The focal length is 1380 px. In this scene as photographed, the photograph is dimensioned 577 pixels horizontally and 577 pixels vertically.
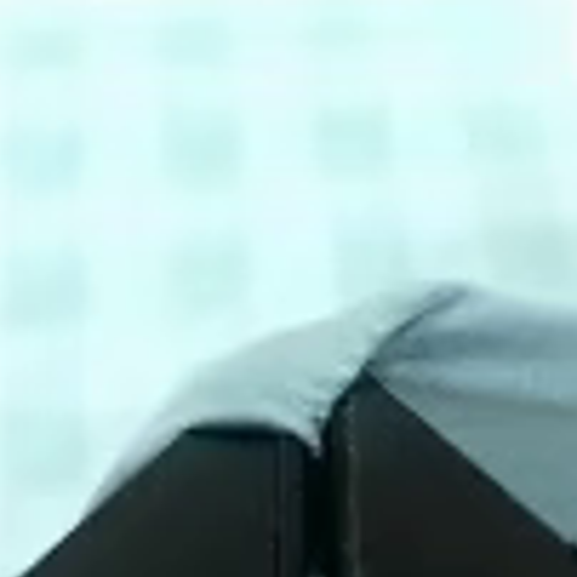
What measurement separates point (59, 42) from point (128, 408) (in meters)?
0.200

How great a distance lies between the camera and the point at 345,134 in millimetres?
668

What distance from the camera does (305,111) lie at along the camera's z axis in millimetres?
673

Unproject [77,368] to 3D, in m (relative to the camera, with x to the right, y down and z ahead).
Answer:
(-0.093, 0.035, 0.612)

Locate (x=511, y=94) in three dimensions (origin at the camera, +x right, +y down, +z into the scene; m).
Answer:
(0.112, -0.098, 0.683)

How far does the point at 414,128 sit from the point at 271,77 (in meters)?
0.076

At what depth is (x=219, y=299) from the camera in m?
0.634

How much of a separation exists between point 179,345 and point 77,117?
0.431 ft

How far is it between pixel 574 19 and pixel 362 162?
0.466 feet

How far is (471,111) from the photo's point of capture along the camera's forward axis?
682mm

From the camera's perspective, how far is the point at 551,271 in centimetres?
65.2

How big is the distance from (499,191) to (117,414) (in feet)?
0.709

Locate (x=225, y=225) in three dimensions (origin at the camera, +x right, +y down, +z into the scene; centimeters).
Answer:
(-2.9, -3.0, 64.5)

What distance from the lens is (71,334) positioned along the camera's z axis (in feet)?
2.030

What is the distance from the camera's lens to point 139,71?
68.0 cm

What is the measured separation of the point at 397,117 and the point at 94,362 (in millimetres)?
192

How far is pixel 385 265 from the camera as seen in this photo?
2.105 ft

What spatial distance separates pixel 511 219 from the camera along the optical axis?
2.177ft
